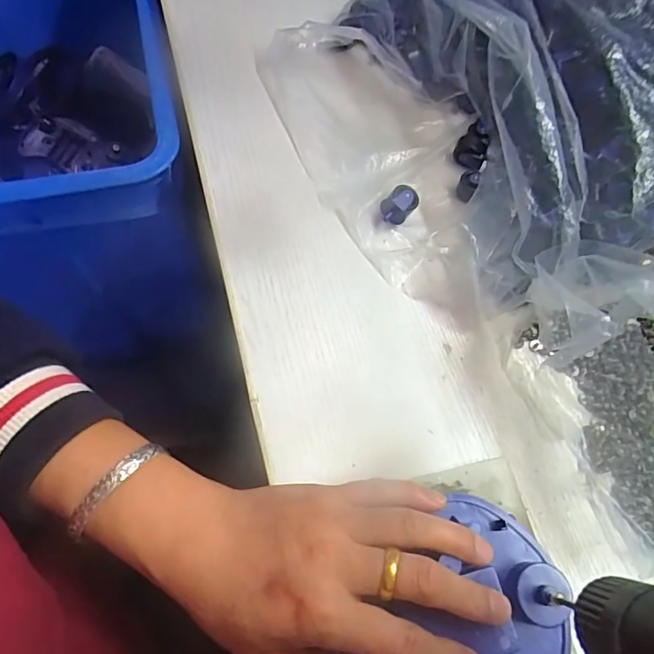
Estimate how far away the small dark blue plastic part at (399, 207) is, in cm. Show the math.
Opposite edges: (413, 189), (384, 221)
True size ≈ 3.1 cm
Size in the image = √((413 − 384)² + (221 − 189)²) = 43 px
Focal length ≈ 490 px
Depth = focal length × true size ÷ size in the image = 490 × 3.1 ÷ 43 = 35.3 cm
